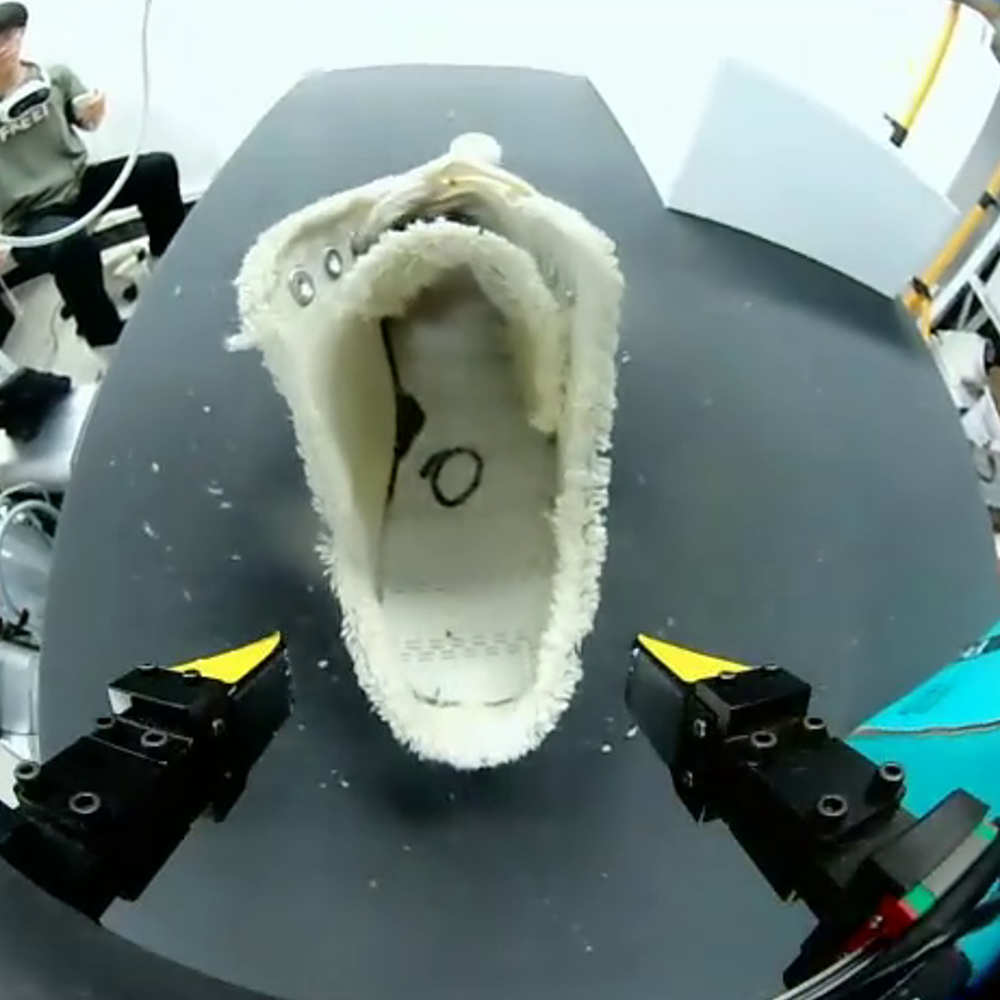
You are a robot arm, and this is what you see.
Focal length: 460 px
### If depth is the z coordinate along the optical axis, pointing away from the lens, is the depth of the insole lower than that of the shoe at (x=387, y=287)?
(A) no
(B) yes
(A) no

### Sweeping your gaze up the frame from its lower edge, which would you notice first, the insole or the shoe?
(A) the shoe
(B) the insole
(B) the insole

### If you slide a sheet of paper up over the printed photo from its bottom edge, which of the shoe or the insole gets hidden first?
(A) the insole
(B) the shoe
(A) the insole

